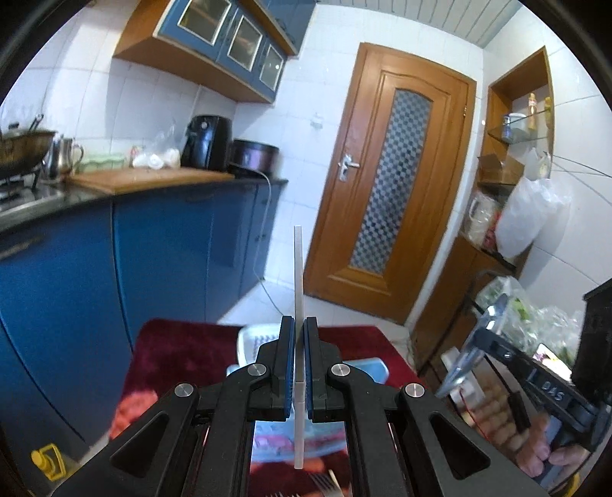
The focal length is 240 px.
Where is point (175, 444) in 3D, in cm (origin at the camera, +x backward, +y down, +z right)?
(-4.2, 4.9, -3.4)

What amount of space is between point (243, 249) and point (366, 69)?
1.419m

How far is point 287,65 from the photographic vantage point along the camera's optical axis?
1.253 metres

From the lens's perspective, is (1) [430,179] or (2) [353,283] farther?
(2) [353,283]

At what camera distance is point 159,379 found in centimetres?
30.1

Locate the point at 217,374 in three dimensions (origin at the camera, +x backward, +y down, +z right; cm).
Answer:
(-35.5, 19.3, -14.4)

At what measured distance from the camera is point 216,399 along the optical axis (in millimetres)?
66

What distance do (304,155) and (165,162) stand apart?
3.086 feet

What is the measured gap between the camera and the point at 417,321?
58.21 inches

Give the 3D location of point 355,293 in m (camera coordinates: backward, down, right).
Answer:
(-1.665, 0.226, 0.389)

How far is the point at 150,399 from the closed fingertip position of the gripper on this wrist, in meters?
0.317

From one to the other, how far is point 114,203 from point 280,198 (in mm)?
1252

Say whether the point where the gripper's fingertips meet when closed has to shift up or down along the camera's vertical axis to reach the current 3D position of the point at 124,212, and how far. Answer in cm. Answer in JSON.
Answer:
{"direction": "up", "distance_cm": 16.0}

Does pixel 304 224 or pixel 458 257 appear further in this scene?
pixel 304 224

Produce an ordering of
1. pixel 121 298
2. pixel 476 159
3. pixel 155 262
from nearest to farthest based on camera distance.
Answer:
pixel 121 298
pixel 155 262
pixel 476 159

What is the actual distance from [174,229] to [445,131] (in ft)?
5.265

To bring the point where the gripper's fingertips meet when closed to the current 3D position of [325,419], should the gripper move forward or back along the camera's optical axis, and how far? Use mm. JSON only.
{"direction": "back", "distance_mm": 64}

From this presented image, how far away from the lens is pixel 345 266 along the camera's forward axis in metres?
1.616

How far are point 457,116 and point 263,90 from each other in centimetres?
127.4

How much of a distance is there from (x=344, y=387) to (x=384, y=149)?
1.533 m

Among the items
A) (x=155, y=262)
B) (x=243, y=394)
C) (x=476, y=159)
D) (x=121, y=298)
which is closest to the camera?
(x=243, y=394)

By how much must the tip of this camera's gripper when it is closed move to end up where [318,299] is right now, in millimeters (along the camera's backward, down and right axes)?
(-1623, 243, 124)

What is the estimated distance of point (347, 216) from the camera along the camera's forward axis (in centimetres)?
150.2

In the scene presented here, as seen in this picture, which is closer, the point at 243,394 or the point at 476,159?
the point at 243,394

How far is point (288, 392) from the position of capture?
0.237 ft

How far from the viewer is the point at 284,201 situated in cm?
160.4

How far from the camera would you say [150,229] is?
22.99 inches
